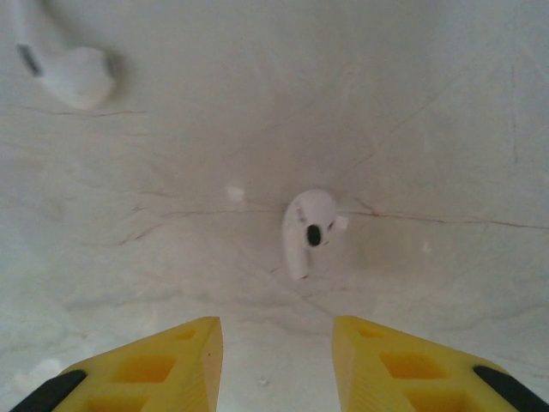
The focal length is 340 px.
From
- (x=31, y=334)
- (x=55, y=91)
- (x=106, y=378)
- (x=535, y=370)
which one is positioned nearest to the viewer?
(x=106, y=378)

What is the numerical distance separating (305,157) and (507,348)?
8.7 centimetres

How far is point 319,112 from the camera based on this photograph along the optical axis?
83 millimetres

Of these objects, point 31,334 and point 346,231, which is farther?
point 31,334

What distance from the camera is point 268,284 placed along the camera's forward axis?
115 mm

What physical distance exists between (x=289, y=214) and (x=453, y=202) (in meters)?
0.04

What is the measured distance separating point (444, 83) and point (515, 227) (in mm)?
42

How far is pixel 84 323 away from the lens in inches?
6.08

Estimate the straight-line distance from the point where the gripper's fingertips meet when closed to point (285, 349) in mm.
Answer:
42

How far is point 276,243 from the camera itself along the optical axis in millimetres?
106

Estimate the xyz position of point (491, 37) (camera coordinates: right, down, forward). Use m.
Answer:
(0.045, -0.034, 0.068)

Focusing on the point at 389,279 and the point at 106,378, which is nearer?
the point at 106,378

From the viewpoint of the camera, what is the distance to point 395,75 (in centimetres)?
7.5

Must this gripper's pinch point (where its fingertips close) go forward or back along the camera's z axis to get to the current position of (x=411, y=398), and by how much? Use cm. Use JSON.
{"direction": "back", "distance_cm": 3.6}

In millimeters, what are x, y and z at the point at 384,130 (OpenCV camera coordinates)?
(28, -19, 81)

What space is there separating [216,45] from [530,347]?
4.92 inches

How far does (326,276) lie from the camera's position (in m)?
0.11

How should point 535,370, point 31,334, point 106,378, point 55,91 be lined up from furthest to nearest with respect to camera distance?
point 31,334 > point 535,370 > point 55,91 > point 106,378

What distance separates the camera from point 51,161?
0.11 metres

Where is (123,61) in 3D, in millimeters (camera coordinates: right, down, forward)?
(-39, -39, 89)

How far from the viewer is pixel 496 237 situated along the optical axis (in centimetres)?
8.8

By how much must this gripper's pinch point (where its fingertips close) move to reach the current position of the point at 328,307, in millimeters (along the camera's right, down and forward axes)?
(18, -1, 21)

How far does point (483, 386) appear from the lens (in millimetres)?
57

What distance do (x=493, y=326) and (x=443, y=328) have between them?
0.01 metres

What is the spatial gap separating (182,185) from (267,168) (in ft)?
0.09

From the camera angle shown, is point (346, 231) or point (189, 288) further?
point (189, 288)

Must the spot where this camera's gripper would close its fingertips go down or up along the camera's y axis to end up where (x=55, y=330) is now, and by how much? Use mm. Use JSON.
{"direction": "down", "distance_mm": 26}
